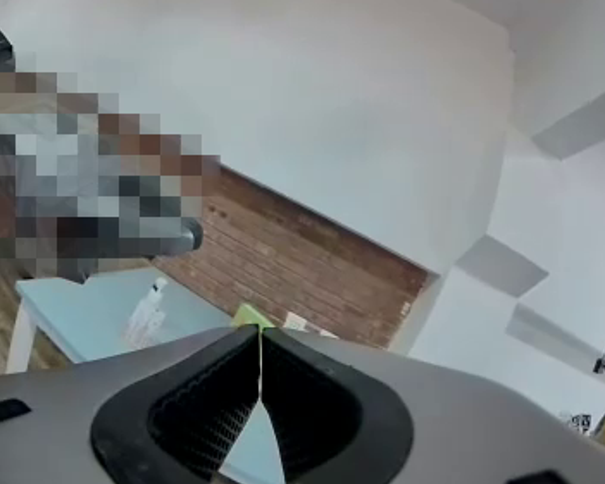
From where the camera is, is the spot at pixel (47,312) the more distant one compared to the spot at pixel (157,119)? -> No.
How far does the spot at pixel (235,38) lie from the point of view of this shot? -> That's 1.151 meters.
Can you tell how far the spot at pixel (386,61) is from the camera? -> Roughly 1.141 meters.
If you measured straight from the spot at pixel (386,61) to the spot at pixel (473,145) with a ruler, what would you get? -> I'd say 0.604 meters.
